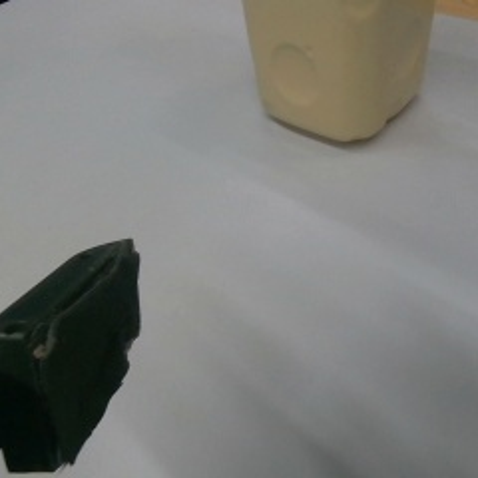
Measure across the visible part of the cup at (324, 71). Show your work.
Physical size: about 9.5 cm
Edge pixels: (255, 71), (423, 71)
Size in the image = 423 - 255 = 168 px
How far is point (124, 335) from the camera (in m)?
0.084
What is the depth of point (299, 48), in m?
0.212
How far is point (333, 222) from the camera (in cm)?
21.2
